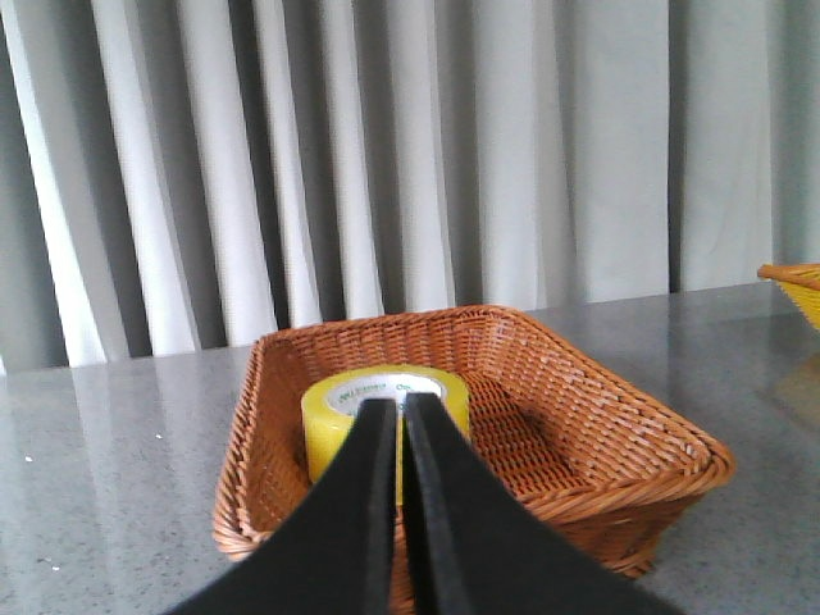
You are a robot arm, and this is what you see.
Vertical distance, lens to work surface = 22.9 centimetres.
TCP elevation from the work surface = 17.1 centimetres.
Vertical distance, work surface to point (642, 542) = 2.8 centimetres.
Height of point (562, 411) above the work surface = 3.7 centimetres.
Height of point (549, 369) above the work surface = 5.2 centimetres.
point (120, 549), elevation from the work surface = 0.0 centimetres.
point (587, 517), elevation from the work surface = 6.4 centimetres.
